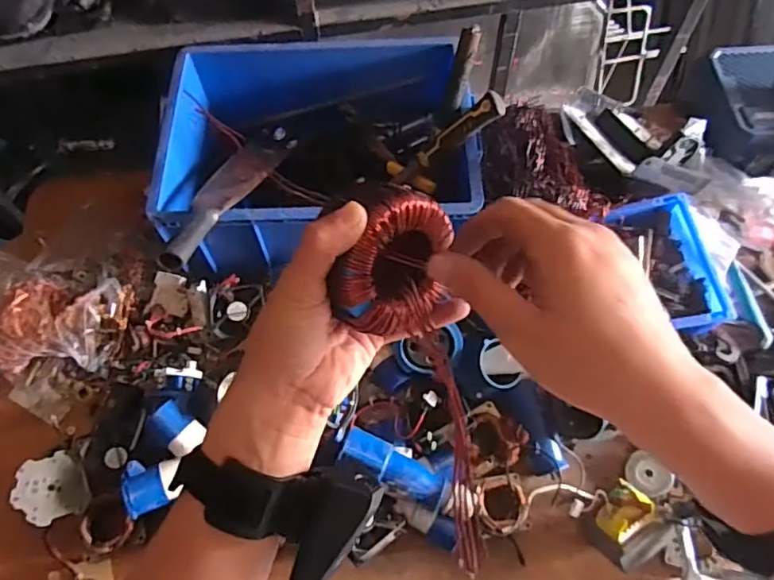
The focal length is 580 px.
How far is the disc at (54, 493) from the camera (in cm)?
77.4
